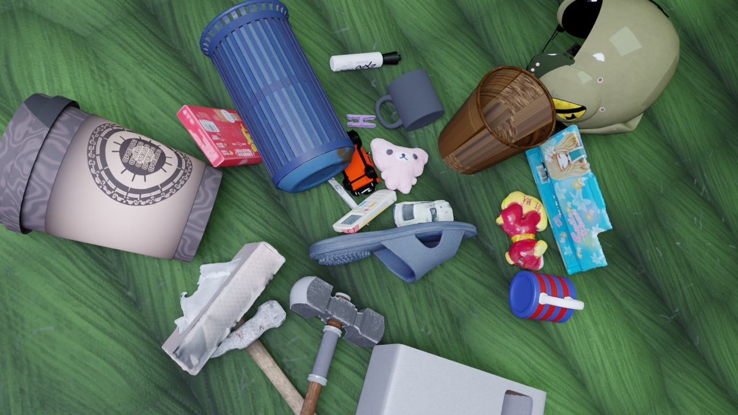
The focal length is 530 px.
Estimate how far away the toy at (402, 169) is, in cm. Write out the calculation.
Endpoints: (370, 146), (428, 160)
True size ≈ 9.6 cm
Apparent size = √((428 - 370)² + (160 - 146)²) = 60 px
Depth = focal length · true size / apparent size = 530 · 9.6 / 60 = 84.8 cm
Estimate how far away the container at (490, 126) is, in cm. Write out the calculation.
Endpoints: (438, 148), (551, 97)
True size ≈ 20.0 cm
Apparent size = √((551 - 438)² + (148 - 97)²) = 124 px
Depth = focal length · true size / apparent size = 530 · 20.0 / 124 = 85.5 cm
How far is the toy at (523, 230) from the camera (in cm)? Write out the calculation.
Endpoints: (521, 192), (521, 268)
True size ≈ 12.8 cm
Apparent size = 268 - 192 = 76 px
Depth = focal length · true size / apparent size = 530 · 12.8 / 76 = 89.3 cm
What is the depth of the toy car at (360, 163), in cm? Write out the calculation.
Endpoints: (347, 132), (371, 192)
True size ≈ 10.3 cm
Apparent size = √((371 - 347)² + (192 - 132)²) = 65 px
Depth = focal length · true size / apparent size = 530 · 10.3 / 65 = 84.0 cm
